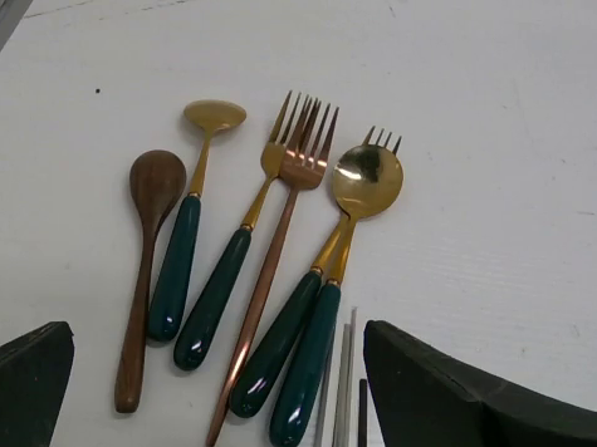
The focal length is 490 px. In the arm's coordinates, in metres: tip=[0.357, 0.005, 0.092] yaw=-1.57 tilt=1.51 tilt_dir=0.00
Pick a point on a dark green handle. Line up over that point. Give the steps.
Dark green handle: at (200, 327)
Spot straight below the gripper: (213, 420)
Gap right in the image ≈ -0.007 m
Gap up in the image ≈ 0.041 m
Image right, in the arm's axes = (cos(yaw), sin(yaw)) = (cos(-1.57), sin(-1.57)) = (0.001, -1.000)
Image up, in the arm's axes = (-sin(yaw), cos(yaw)) = (1.000, 0.001)
Move = gap right × image right + gap up × image up = -0.007 × (0.001, -1.000) + 0.041 × (1.000, 0.001) = (0.041, 0.007) m
Goal = tip + move = (0.357, 0.005) + (0.041, 0.007) = (0.398, 0.012) m
Length of the move = √(0.041² + 0.007²) = 0.042 m
Already lined up (within 0.02 m)? 0.042 ≥ 0.02, so no
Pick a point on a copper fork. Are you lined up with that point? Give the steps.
Copper fork: at (303, 165)
Spot straight below the gripper: (213, 420)
Gap right in the image ≈ 0.051 m
Gap up in the image ≈ 0.153 m
Image right, in the arm's axes = (cos(yaw), sin(yaw)) = (cos(-1.57), sin(-1.57)) = (0.001, -1.000)
Image up, in the arm's axes = (-sin(yaw), cos(yaw)) = (1.000, 0.001)
Move = gap right × image right + gap up × image up = 0.051 × (0.001, -1.000) + 0.153 × (1.000, 0.001) = (0.153, -0.051) m
Goal = tip + move = (0.357, 0.005) + (0.153, -0.051) = (0.510, -0.046) m
Length of the move = √(0.153² + (-0.051)²) = 0.161 m
Lined up (within 0.02 m)? 0.161 ≥ 0.02, so no
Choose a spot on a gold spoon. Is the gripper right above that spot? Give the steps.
Gold spoon: at (368, 173)
Spot straight below the gripper: (213, 420)
Gap right in the image ≈ 0.086 m
Gap up in the image ≈ 0.140 m
Image right, in the arm's axes = (cos(yaw), sin(yaw)) = (cos(-1.57), sin(-1.57)) = (0.001, -1.000)
Image up, in the arm's axes = (-sin(yaw), cos(yaw)) = (1.000, 0.001)
Move = gap right × image right + gap up × image up = 0.086 × (0.001, -1.000) + 0.140 × (1.000, 0.001) = (0.140, -0.086) m
Goal = tip + move = (0.357, 0.005) + (0.140, -0.086) = (0.497, -0.081) m
Length of the move = √(0.140² + (-0.086)²) = 0.164 m
Lined up (within 0.02 m)? 0.164 ≥ 0.02, so no
